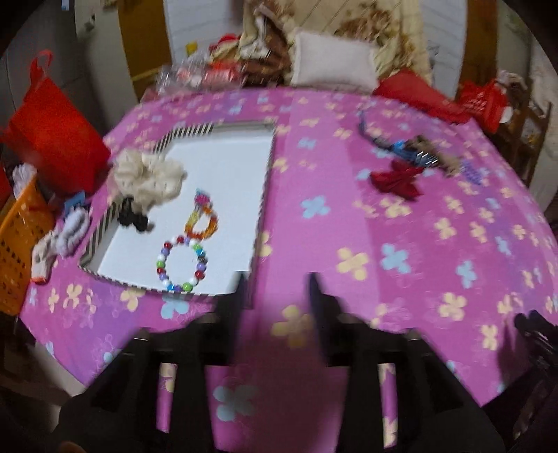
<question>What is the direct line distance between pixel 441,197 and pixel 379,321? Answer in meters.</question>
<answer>0.252 m or so.</answer>
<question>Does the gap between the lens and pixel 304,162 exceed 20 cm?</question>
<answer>Yes</answer>
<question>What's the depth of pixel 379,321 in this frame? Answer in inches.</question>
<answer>Around 6.9 in.</answer>
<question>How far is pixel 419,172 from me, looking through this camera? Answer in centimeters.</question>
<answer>29.0 cm from the camera.</answer>
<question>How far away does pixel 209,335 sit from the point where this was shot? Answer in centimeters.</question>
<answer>The camera is 7.2 cm from pixel 209,335.</answer>
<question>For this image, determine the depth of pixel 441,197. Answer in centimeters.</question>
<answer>It's roughly 28.1 cm from the lens.</answer>
